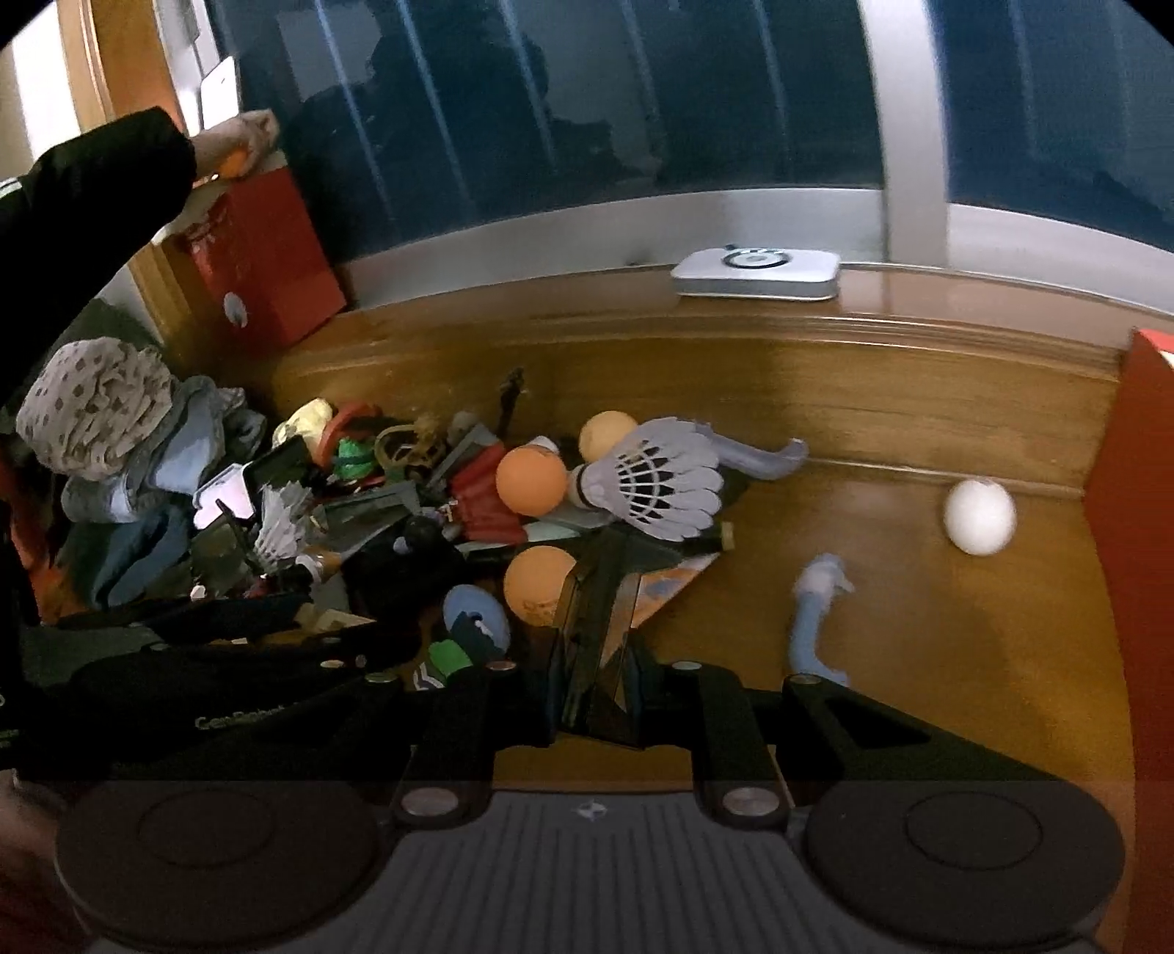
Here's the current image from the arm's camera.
(1) Which way, right or left in the camera view, would the white ball at (980, 511) need to slide to close the horizontal gap with the white shuttlecock at (658, 478)?
Solution: left
(2) Tapping the white ball at (980, 511) on its right side as the camera sees it: will that move the white ball at (980, 511) away from the white shuttlecock at (658, 478)?
Solution: no
